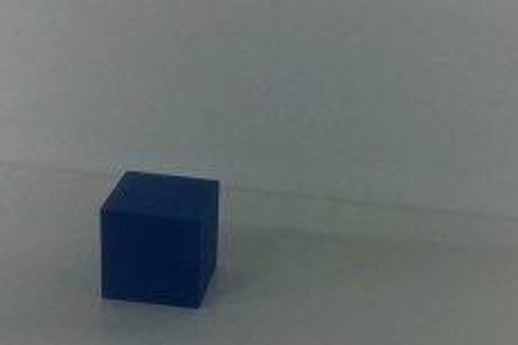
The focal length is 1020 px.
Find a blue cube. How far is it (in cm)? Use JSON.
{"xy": [158, 210], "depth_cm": 50.0}
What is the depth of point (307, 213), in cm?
64.0
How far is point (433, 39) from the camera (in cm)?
61.4
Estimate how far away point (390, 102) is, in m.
0.634
